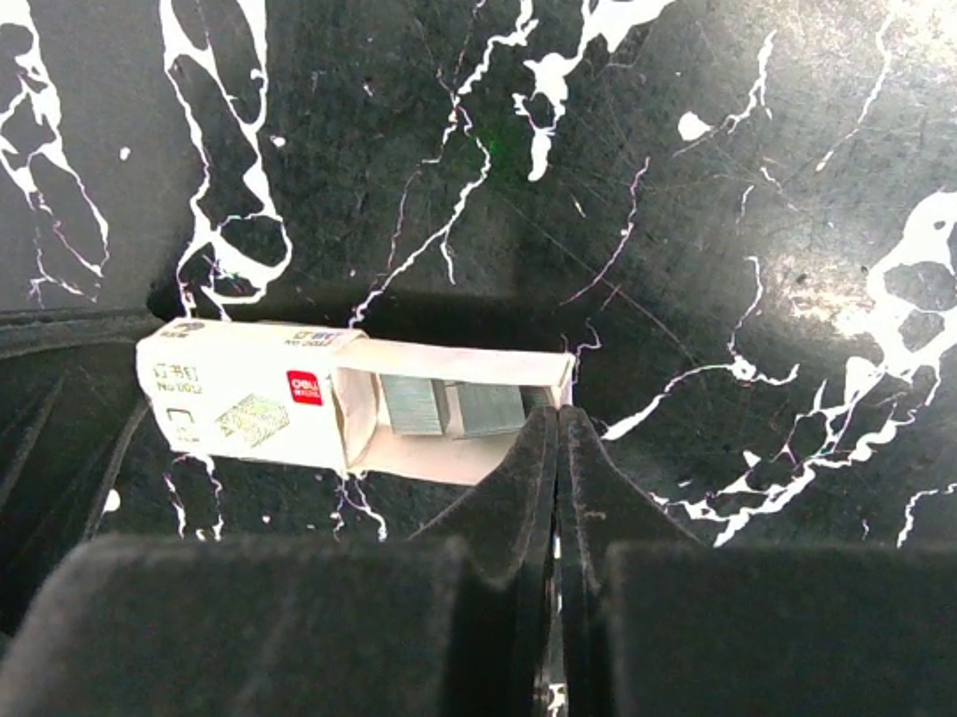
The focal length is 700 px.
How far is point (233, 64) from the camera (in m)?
0.15
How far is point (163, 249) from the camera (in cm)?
17.1
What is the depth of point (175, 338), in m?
0.16
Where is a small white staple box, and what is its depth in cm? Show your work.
Pixel: (256, 391)
Endpoints: (342, 475), (358, 331)
Apparent size = √((358 - 342)² + (475 - 331)²) = 145 px
Actual size ≈ 3.4 cm
Distance = focal length × actual size / apparent size = 700 × 3.4 / 145 = 16.4 cm
